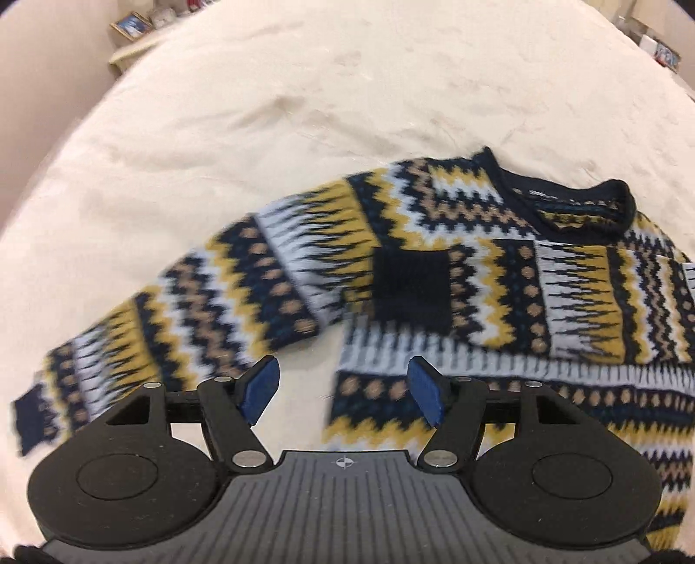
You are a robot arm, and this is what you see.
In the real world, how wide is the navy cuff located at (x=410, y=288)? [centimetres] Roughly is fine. 6
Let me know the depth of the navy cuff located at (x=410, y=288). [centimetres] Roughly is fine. 24
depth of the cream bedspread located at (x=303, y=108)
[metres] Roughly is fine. 0.34
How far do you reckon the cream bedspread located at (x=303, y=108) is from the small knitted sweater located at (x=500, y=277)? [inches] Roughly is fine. 12
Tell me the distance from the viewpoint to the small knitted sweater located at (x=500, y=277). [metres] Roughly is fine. 0.24
